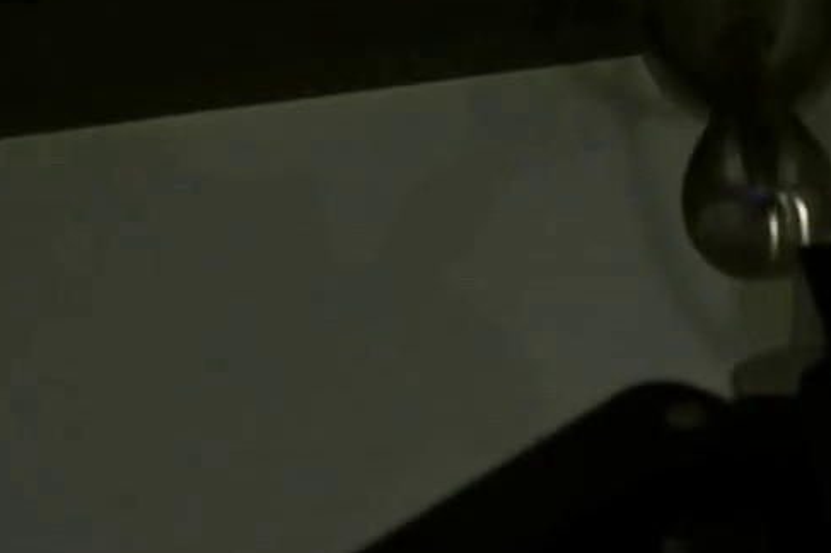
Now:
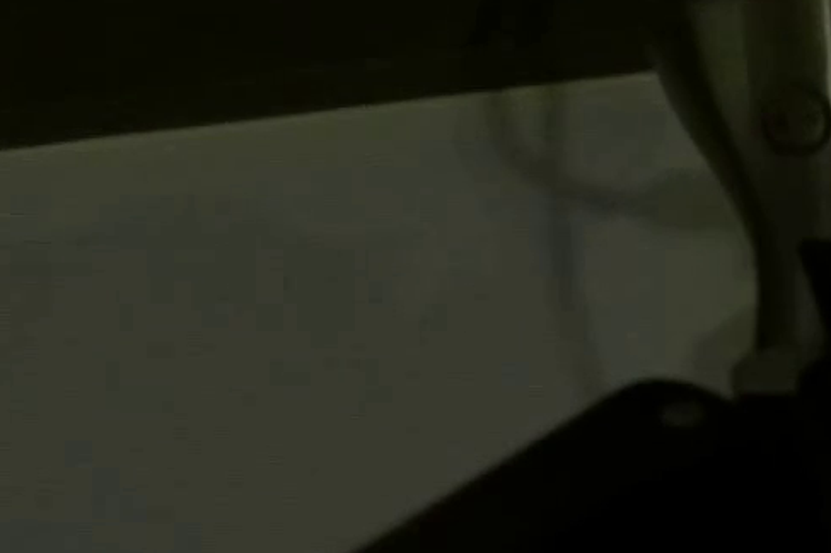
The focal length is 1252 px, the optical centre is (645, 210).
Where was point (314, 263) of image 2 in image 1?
[370, 216]
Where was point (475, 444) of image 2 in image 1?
[508, 362]
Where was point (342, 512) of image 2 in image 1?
[402, 418]
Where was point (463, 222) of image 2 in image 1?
[492, 181]
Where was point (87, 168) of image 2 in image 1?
[175, 137]
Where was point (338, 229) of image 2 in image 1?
[389, 187]
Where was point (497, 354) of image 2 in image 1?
[524, 289]
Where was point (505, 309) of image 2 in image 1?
[530, 252]
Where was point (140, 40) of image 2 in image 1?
[215, 28]
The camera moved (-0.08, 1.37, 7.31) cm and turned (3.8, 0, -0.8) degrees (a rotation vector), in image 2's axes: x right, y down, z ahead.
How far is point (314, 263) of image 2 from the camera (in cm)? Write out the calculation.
Same point in image 1: (370, 216)
Lens distortion: small
Without the rotation = (370, 216) rotated by (-3.8, 0, 0.8) degrees = (369, 295)
Shift in x = 369 - 314 = 55 px
Pixels from centre = 369 - 645 = -276 px
Depth = (focal length × move right - pixels from centre × move ahead) / shift = (1252 × (-0.08) - (-276) × 7.31) / 55 = (-100.16 - (-2017.56)) / 55 = 1917.4 / 55 = 34.9 cm
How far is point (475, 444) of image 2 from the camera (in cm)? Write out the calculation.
Same point in image 1: (508, 362)
Lens distortion: small
Without the rotation = (508, 362) rotated by (-3.8, 0, 0.8) degrees = (504, 445)
Shift in x = 504 - 475 = 29 px
Pixels from centre = 504 - 645 = -141 px
Depth = (focal length × move right - pixels from centre × move ahead) / shift = (1252 × (-0.08) - (-141) × 7.31) / 29 = (-100.16 - (-1030.71)) / 29 = 930.55 / 29 = 32.1 cm
